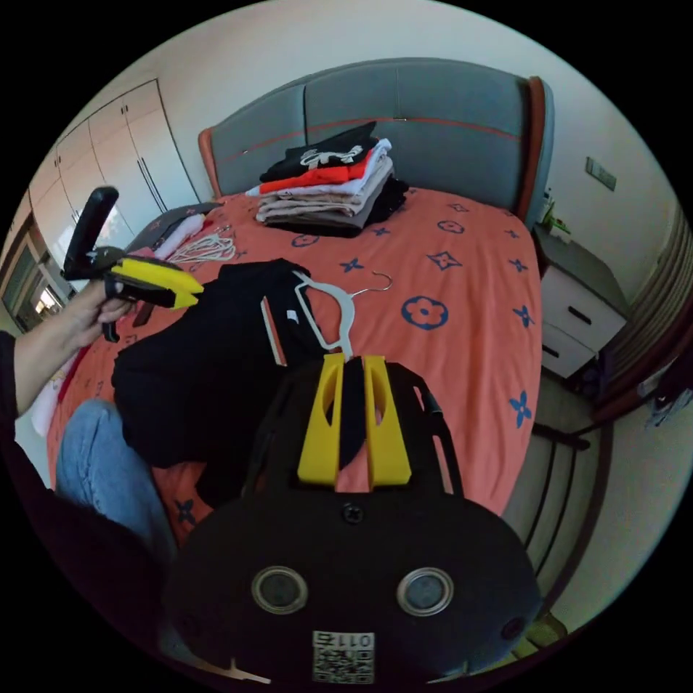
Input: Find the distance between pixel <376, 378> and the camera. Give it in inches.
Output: 3.9
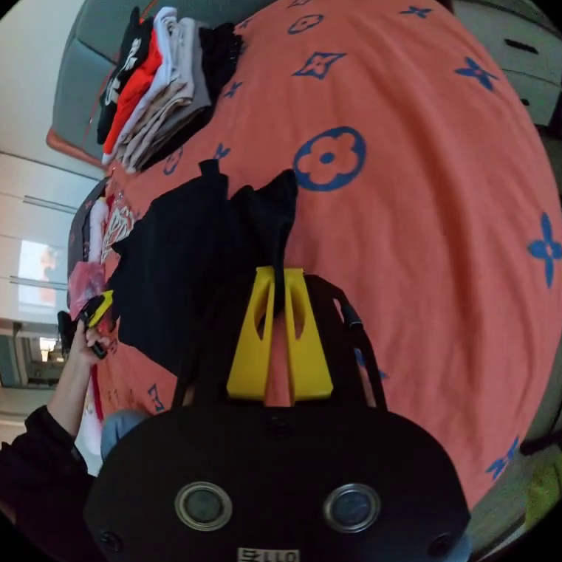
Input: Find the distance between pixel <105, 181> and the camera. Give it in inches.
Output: 29.8
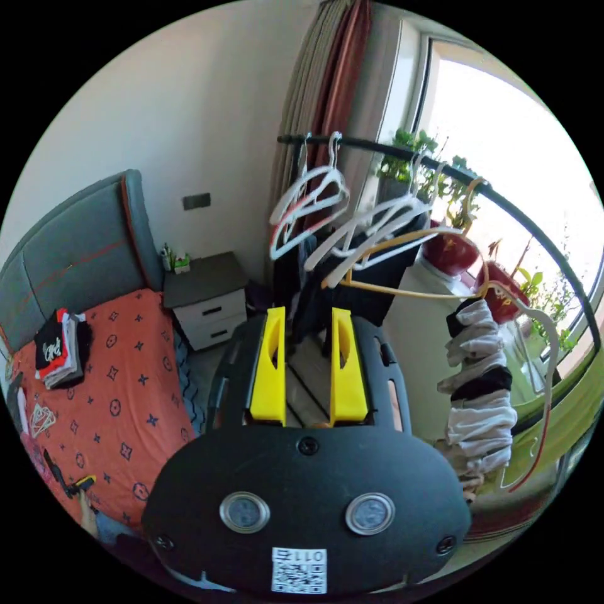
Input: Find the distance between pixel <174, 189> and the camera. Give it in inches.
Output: 27.6
